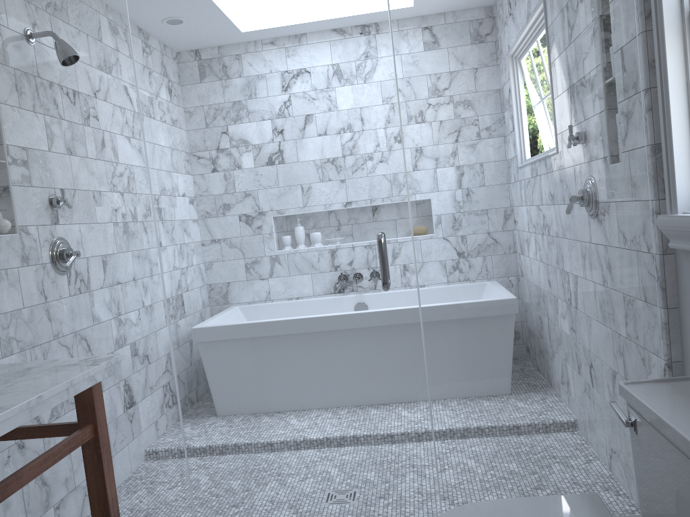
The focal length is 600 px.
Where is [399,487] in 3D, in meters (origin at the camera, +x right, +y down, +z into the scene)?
(0.36, 1.49, 3.88)

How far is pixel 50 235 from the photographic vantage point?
486 cm

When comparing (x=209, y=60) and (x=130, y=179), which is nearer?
(x=130, y=179)

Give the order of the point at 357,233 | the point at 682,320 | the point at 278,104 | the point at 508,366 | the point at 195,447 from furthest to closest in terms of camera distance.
the point at 278,104 → the point at 357,233 → the point at 508,366 → the point at 195,447 → the point at 682,320

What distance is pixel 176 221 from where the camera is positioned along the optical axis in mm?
5903

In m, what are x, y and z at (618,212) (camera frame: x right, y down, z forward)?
(2.05, -0.35, 4.47)

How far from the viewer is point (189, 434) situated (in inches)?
189

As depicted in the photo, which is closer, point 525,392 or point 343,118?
point 525,392

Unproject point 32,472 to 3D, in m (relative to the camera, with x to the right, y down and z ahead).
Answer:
(-0.77, 0.53, 1.48)

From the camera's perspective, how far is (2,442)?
13.8 ft

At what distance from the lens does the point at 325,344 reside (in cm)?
496

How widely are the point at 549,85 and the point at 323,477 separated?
4188 millimetres

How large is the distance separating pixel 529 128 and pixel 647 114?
40.8 feet

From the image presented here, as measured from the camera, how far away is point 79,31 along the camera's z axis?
580cm

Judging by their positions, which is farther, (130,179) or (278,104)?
(278,104)

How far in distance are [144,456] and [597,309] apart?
3.68 m

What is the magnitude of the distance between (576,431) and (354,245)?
261 cm

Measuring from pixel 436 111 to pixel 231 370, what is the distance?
347 centimetres

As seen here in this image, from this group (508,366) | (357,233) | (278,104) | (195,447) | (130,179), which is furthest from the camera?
(278,104)

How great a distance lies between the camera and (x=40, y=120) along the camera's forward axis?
5.24m

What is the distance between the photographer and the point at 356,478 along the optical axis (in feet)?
13.1

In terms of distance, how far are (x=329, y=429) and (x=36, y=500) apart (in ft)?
6.90

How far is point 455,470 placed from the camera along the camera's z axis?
13.3 ft
